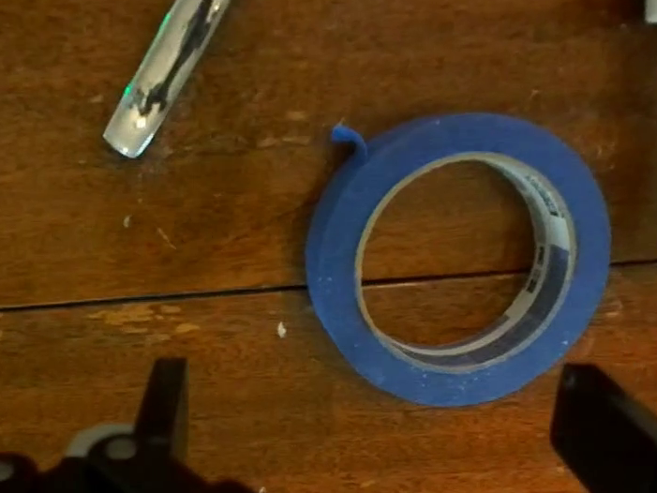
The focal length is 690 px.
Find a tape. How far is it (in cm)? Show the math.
Pixel: (465, 372)
Endpoints: (306, 274), (610, 246)
Size in pixels = sqrt((610 - 306)**2 + (274 - 246)**2) = 305 px
Real size ~ 11.1 cm
Distance = focal length * real size / size in pixels = 690 * 11.1 / 305 = 25.1 cm
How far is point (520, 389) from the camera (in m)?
0.291
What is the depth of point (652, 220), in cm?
27.7
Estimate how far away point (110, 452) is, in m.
0.113
